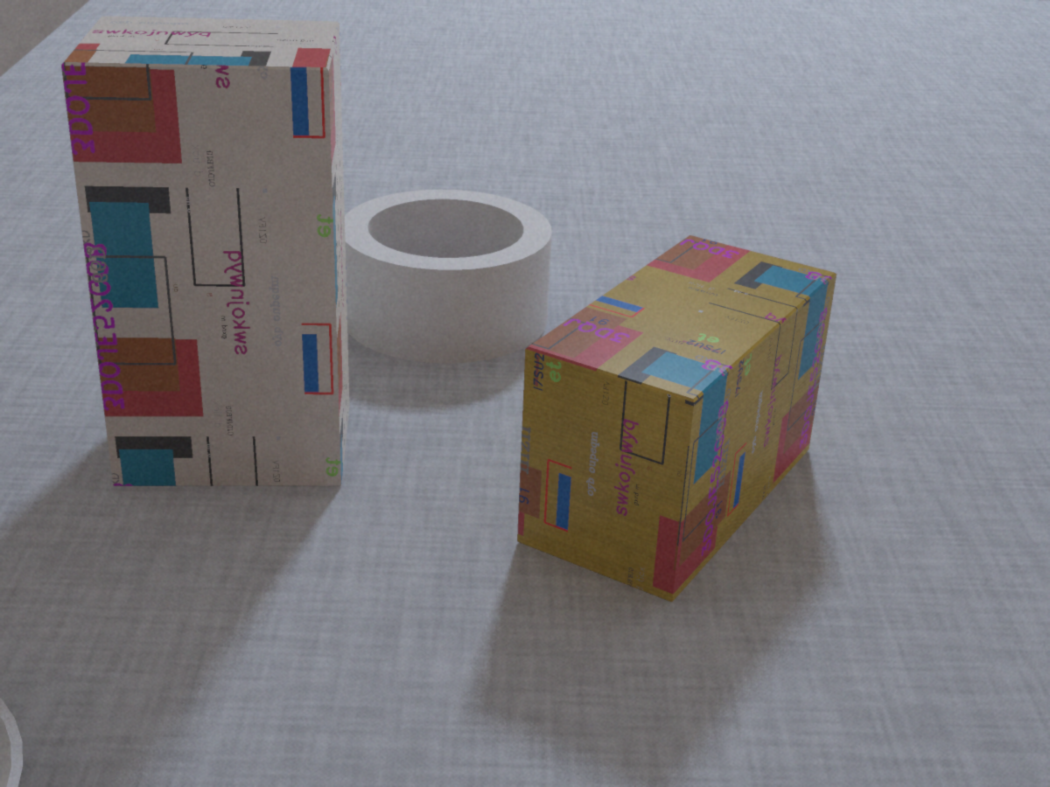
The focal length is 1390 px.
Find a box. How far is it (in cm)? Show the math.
Location: (214, 247)
Endpoints: (199, 18), (212, 485)
Apparent size = sqrt((212 - 199)**2 + (485 - 18)**2) = 467 px
Physical size ~ 18.0 cm
Depth = focal length * physical size / apparent size = 1390 * 18.0 / 467 = 53.6 cm
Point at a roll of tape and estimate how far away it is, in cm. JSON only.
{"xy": [446, 290], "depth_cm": 63.9}
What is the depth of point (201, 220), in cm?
50.2
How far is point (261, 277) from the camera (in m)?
0.51
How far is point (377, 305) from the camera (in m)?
0.65
